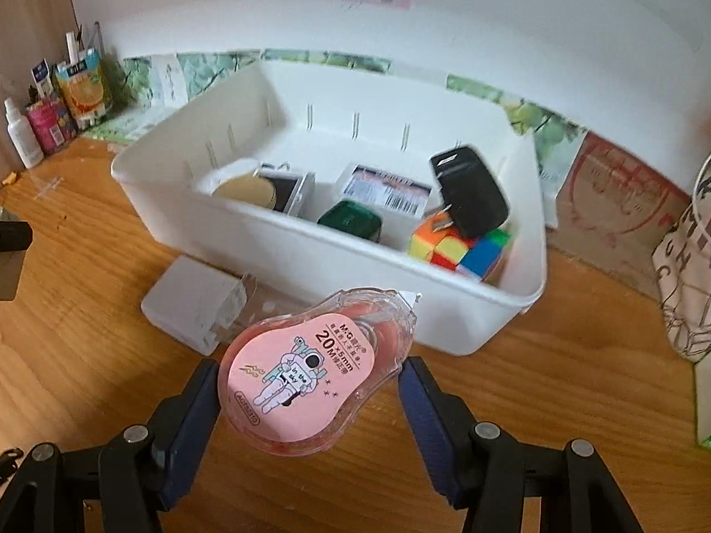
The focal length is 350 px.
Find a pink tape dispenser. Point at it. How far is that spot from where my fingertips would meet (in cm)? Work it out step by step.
Where the fingertips would meet: pixel (316, 368), depth: about 12.9 cm
Pink tape dispenser: pixel (296, 380), depth: about 10.5 cm
Ahead = object depth - fingertip depth = 10.5 - 12.9 = -2.4 cm
Right of the fingertips: about -0.6 cm
Down from the fingertips: about -0.3 cm
Total distance = sqrt(ahead^2 + right^2 + down^2) = sqrt((-2.4)^2 + (-0.6)^2 + (-0.3)^2) = 2.5 cm
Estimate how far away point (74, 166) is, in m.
0.41
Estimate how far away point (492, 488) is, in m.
0.05
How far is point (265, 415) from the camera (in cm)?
10.1
